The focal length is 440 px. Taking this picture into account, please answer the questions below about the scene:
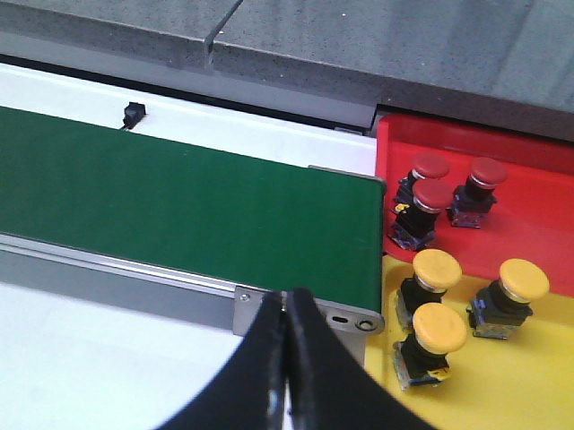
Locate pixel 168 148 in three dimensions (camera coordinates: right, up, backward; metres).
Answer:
(-0.113, 0.055, -0.431)

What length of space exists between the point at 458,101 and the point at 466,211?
0.475 ft

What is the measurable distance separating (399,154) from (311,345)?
520mm

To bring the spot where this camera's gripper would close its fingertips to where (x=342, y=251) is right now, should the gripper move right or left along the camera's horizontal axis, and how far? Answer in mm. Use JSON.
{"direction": "right", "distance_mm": 45}

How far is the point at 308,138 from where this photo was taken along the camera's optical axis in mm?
589

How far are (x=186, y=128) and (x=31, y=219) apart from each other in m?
0.259

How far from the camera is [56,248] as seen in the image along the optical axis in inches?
13.36

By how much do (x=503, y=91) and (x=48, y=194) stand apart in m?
0.500

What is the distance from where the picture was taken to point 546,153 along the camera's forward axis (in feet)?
1.849

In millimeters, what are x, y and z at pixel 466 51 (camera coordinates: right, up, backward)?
(247, 207, -602)

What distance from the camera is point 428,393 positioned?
1.157ft

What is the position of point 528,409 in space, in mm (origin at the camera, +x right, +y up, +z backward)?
(193, -162, -351)

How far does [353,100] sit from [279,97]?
10.0 cm

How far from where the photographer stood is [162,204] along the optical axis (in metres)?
0.378

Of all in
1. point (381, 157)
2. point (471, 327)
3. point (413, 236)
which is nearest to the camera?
point (471, 327)

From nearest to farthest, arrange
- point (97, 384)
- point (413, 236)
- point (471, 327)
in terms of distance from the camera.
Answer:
point (97, 384)
point (471, 327)
point (413, 236)

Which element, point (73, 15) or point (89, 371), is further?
point (73, 15)

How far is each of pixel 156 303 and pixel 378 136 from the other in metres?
0.330

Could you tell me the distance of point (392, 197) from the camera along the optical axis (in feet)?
1.685

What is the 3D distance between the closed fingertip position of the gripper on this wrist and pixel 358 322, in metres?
0.224

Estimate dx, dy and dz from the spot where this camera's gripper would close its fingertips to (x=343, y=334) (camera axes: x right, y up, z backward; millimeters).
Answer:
(44, -70, -232)

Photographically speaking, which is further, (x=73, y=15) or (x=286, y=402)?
(x=73, y=15)

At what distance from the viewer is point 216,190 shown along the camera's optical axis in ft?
1.303

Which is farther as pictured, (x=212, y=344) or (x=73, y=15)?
(x=73, y=15)

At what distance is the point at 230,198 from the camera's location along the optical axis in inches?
15.44

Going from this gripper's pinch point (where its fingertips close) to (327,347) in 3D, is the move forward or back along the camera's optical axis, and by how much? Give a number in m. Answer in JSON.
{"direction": "back", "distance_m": 0.033}

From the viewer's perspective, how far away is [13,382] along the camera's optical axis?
1.088ft
